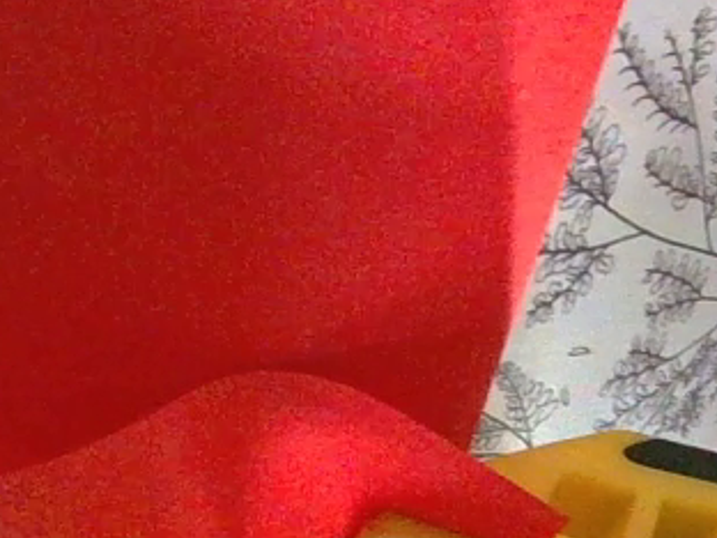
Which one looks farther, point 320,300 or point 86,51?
point 320,300

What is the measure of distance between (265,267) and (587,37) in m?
0.051

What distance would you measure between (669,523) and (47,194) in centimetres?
8.4

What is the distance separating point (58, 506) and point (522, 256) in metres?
0.066

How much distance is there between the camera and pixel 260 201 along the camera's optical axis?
0.093 meters

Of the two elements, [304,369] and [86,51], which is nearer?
[86,51]

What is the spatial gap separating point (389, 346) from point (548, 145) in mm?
33

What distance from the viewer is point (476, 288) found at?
118 mm

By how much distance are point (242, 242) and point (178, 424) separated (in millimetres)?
21

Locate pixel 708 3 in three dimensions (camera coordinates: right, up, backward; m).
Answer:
(0.050, 0.038, -0.128)

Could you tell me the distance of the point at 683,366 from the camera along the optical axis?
16.3cm

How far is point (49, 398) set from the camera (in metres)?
0.088

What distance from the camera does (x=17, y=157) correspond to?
7.7 centimetres

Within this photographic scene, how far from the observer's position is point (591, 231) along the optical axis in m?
0.133

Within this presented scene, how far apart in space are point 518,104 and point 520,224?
17mm

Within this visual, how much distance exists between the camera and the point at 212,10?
0.082 m

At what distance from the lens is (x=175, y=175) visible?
87 millimetres

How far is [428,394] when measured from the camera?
4.76 inches

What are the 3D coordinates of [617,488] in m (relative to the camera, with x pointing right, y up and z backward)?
(0.033, -0.028, -0.115)

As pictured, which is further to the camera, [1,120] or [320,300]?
[320,300]

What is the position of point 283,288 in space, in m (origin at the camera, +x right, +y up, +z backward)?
(-0.008, -0.002, -0.100)
